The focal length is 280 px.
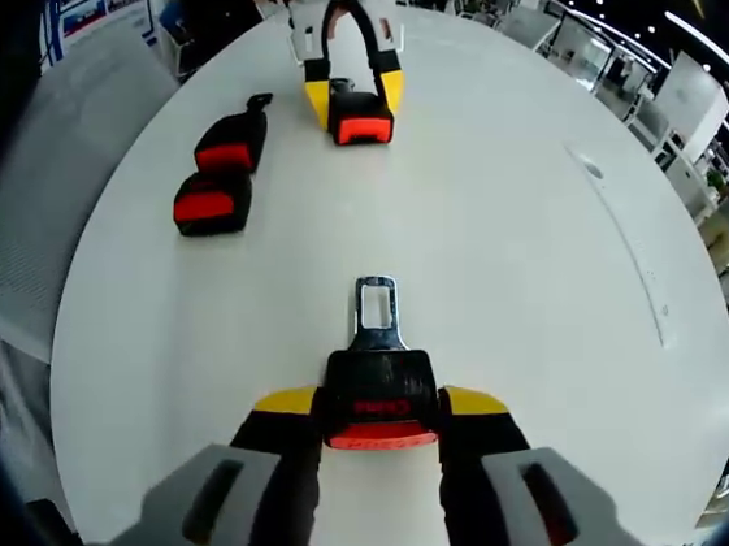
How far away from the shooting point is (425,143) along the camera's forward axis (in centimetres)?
23.2

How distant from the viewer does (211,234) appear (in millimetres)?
167

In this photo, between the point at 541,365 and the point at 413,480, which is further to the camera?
the point at 541,365

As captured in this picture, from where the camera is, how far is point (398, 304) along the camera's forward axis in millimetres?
154

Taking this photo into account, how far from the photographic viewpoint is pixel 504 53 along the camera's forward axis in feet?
1.84

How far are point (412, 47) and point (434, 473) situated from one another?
0.65 metres

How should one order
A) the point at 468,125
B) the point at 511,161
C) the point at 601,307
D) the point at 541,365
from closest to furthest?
the point at 541,365 → the point at 601,307 → the point at 511,161 → the point at 468,125

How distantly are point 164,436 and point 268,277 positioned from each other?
0.12m

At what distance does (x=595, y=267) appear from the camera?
0.598 feet

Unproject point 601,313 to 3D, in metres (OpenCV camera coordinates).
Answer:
(0.192, 0.034, 0.160)

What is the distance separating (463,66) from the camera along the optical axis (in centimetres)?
38.7

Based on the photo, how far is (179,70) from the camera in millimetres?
1109

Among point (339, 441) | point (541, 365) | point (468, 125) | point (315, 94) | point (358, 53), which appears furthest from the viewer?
point (358, 53)

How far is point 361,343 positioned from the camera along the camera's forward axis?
135 mm

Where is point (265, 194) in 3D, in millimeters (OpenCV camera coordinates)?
(-73, -58, 188)

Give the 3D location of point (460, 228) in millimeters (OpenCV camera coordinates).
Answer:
(68, -32, 185)

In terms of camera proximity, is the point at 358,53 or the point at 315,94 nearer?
the point at 315,94

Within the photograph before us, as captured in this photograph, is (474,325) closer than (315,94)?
Yes

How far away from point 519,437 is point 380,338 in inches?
3.36

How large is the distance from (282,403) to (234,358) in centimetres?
6.0

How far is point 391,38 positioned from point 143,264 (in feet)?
0.90

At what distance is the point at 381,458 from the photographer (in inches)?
4.50
